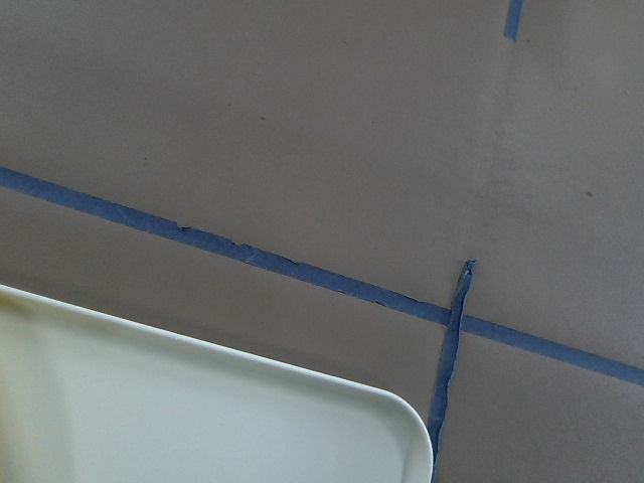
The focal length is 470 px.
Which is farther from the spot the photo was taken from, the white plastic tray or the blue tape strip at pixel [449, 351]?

blue tape strip

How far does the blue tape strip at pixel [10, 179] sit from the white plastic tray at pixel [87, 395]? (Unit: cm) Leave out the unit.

11.9

